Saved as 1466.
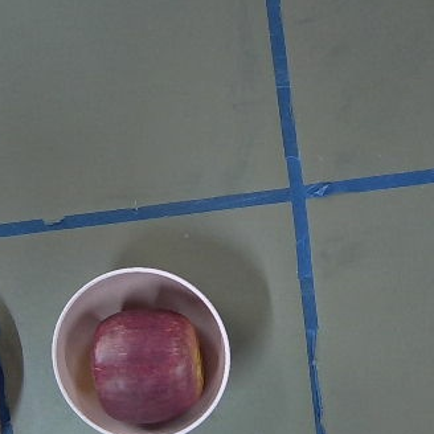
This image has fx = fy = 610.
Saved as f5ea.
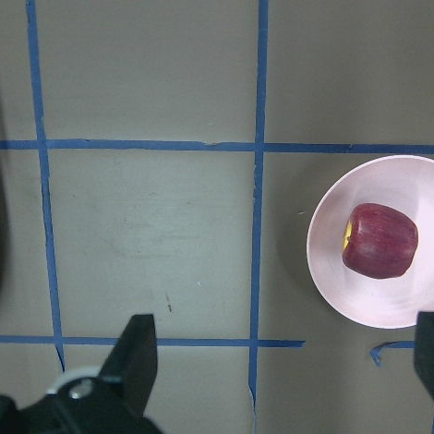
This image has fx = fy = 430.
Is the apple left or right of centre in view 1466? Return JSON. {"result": "left"}
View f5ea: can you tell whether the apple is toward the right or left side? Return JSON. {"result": "right"}
